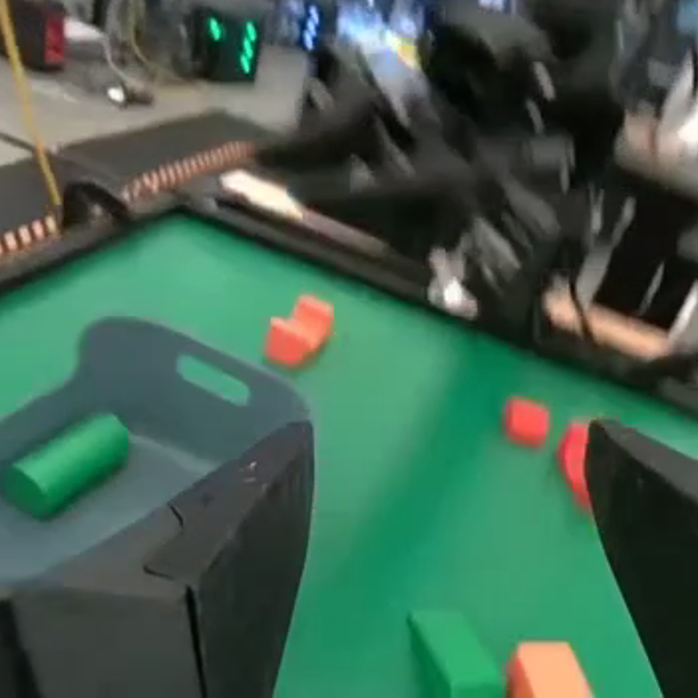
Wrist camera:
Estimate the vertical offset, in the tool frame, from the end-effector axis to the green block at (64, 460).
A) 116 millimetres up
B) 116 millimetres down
B
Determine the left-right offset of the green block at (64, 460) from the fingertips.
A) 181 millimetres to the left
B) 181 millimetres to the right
A
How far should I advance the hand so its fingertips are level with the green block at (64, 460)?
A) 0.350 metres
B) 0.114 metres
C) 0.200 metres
C
